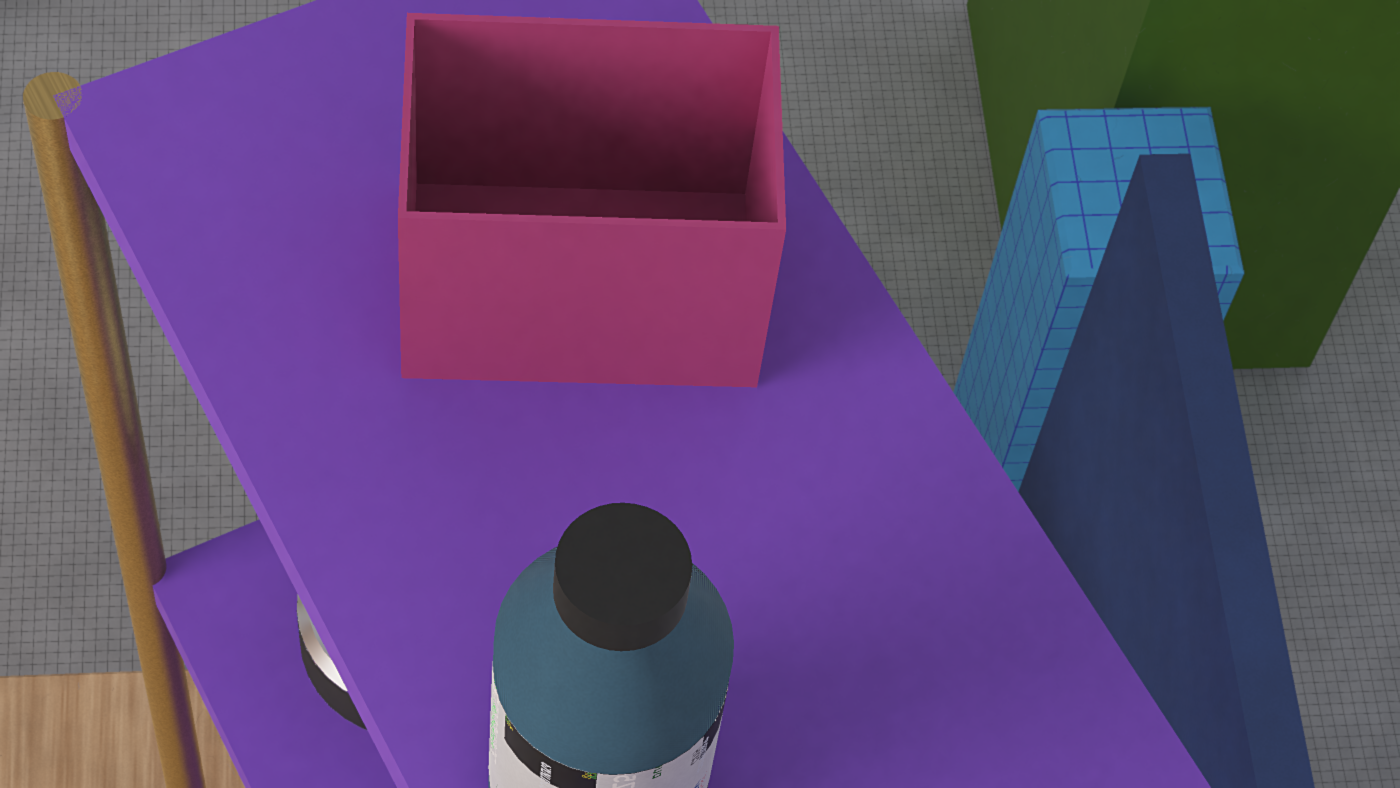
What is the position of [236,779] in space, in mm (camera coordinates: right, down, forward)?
(-223, 185, 1395)

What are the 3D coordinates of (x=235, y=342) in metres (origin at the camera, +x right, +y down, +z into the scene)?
(-0.128, -0.014, 0.802)

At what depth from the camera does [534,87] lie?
79.1cm

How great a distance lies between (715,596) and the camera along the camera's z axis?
0.669m

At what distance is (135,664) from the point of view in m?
2.198

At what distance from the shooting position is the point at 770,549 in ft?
2.567

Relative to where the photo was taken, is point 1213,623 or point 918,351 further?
point 1213,623

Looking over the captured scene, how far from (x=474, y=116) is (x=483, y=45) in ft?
0.106

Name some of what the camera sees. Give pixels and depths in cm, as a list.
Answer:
- bin (589, 156): 82.0 cm

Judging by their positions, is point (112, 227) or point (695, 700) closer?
point (695, 700)

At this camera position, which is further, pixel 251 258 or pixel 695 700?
pixel 251 258

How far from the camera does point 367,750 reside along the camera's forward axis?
42.01 inches

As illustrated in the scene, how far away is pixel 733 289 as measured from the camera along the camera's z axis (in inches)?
30.07

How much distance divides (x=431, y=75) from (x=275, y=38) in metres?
0.089

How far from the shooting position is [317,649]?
1049mm

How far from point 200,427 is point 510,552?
1.568 metres

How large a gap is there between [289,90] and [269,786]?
315mm

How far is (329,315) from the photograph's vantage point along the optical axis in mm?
809
